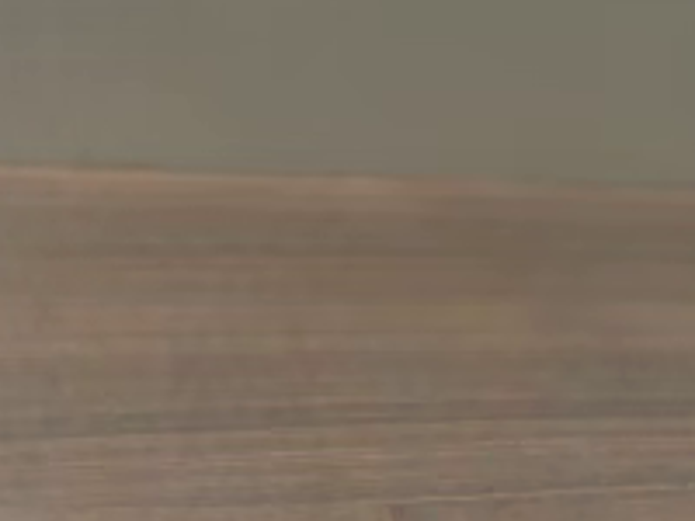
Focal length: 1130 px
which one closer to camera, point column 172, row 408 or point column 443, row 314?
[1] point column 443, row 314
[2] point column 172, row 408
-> [2] point column 172, row 408
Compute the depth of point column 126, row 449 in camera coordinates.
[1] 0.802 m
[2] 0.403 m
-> [2] 0.403 m
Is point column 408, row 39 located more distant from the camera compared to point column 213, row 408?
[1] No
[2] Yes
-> [2] Yes
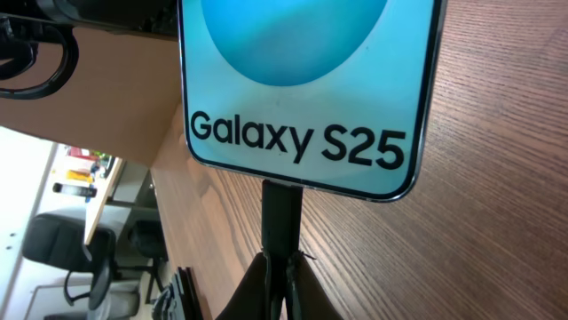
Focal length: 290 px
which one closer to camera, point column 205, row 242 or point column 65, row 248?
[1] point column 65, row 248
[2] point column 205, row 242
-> [2] point column 205, row 242
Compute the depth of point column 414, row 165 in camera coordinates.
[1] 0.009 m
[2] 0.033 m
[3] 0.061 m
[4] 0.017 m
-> [3] 0.061 m
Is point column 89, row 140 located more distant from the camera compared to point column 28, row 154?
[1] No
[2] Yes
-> [1] No
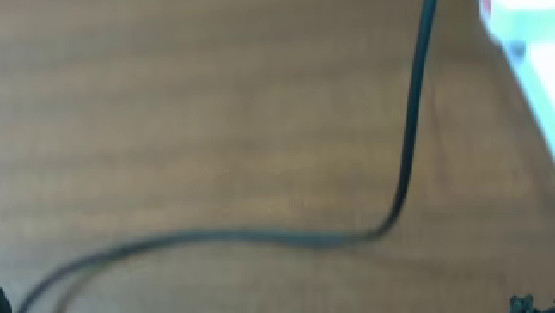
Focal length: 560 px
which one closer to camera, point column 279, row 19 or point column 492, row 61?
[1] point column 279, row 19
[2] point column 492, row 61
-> [2] point column 492, row 61
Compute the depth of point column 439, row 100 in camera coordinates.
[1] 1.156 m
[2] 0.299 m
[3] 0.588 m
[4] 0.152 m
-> [2] 0.299 m
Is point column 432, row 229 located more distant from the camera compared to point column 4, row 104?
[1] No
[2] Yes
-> [1] No
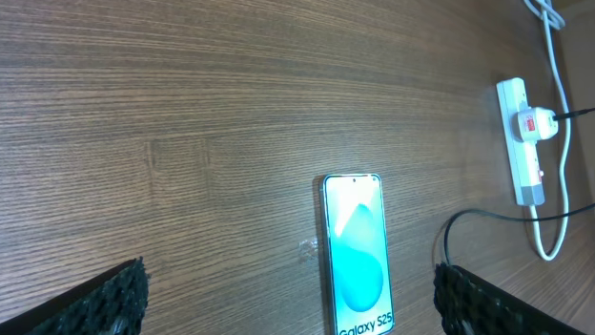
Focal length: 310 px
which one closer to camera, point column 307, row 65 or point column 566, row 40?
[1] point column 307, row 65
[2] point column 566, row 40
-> [1] point column 307, row 65
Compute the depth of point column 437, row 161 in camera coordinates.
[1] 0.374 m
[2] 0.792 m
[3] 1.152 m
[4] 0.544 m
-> [1] 0.374 m
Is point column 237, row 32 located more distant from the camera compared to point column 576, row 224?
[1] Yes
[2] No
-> [2] No
